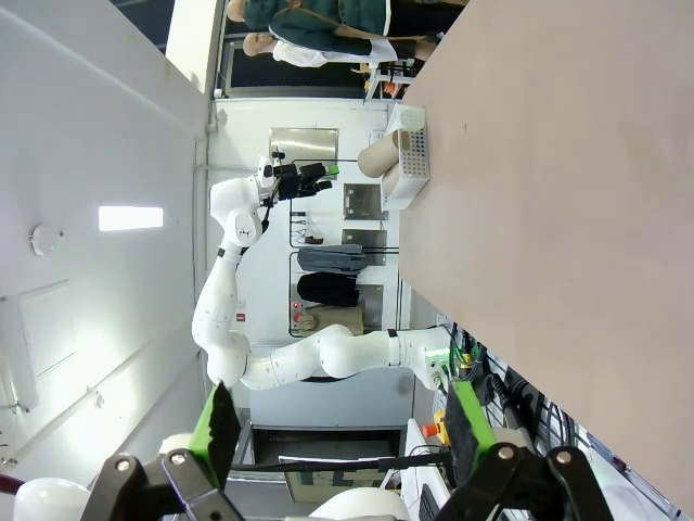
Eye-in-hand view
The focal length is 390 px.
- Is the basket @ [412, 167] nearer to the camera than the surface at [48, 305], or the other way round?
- The basket @ [412, 167] is closest.
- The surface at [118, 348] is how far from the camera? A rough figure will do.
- 2.4 metres from the camera.
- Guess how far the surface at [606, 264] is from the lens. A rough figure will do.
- 0.3 metres.
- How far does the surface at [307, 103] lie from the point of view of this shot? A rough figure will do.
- It's about 4.0 metres away.
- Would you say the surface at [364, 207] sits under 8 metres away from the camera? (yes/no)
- yes
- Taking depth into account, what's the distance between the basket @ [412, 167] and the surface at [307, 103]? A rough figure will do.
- Roughly 3.6 metres in a straight line.
